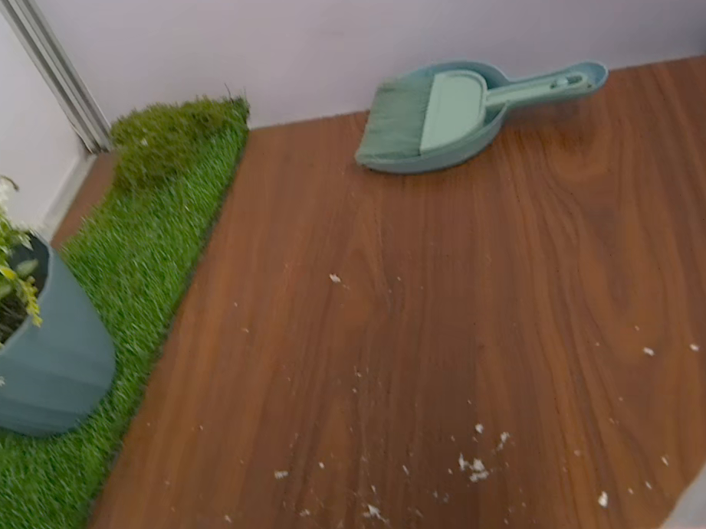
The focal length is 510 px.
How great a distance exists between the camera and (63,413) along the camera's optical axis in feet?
1.212

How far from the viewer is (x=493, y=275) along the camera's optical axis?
429 millimetres

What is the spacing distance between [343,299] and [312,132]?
22.8cm

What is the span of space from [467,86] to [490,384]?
11.07 inches

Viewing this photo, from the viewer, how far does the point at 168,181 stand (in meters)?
0.550

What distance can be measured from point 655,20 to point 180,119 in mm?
465

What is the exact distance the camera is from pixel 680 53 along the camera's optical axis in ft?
1.873

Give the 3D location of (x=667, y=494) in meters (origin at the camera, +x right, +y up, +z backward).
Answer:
(0.169, -0.120, -0.324)

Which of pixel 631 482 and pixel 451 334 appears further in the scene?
pixel 451 334

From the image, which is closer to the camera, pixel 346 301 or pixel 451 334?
pixel 451 334

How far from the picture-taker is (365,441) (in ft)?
1.191

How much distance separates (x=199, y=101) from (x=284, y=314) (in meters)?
0.290

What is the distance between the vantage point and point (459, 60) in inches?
22.33

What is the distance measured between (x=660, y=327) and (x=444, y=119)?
0.237 metres

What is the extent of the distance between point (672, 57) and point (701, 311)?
0.292m

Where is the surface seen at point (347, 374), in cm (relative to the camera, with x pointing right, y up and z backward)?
(-0.7, -7.9, -39.6)

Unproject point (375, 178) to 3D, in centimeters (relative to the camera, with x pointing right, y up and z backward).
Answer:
(1.8, 7.6, -52.1)

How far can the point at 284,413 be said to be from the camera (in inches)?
15.09

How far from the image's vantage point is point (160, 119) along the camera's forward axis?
55.6 cm

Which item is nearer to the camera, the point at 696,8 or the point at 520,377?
the point at 520,377

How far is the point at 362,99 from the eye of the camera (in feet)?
1.985

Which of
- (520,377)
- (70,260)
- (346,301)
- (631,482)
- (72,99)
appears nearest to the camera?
(631,482)

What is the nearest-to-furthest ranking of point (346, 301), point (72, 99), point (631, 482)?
point (631, 482) → point (346, 301) → point (72, 99)
